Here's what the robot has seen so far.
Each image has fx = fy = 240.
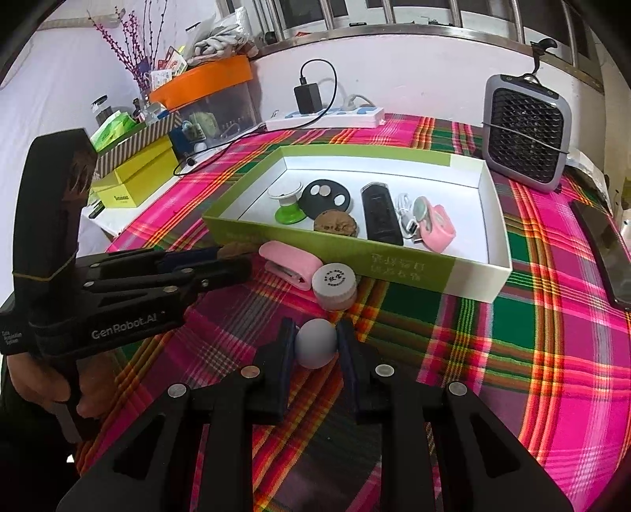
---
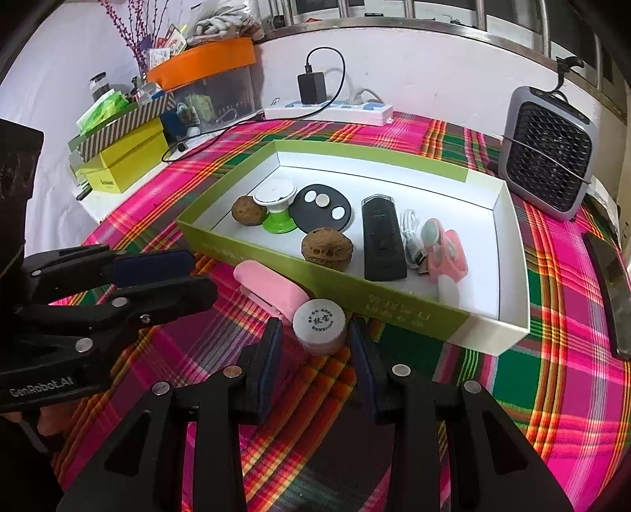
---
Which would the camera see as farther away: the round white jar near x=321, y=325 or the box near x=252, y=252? The box
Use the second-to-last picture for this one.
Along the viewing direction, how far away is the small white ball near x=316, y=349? 11 cm
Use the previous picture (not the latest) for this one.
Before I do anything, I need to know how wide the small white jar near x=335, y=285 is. 3 cm
